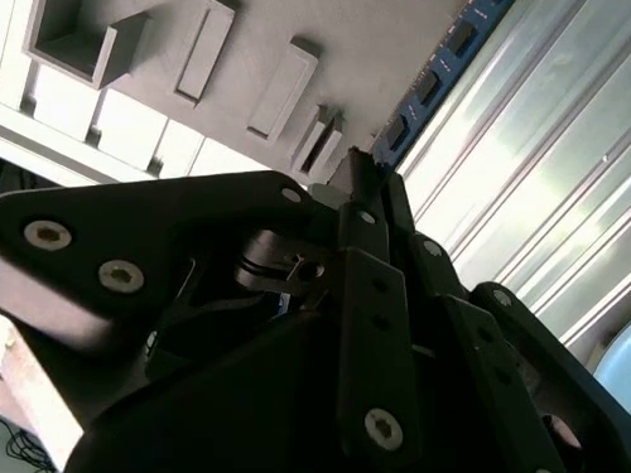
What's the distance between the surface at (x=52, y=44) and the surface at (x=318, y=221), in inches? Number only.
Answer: 8.0
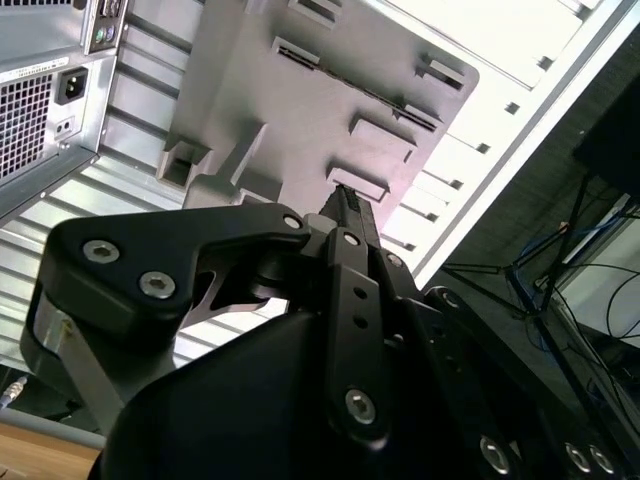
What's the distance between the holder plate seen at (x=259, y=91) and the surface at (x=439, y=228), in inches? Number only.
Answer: 8.5
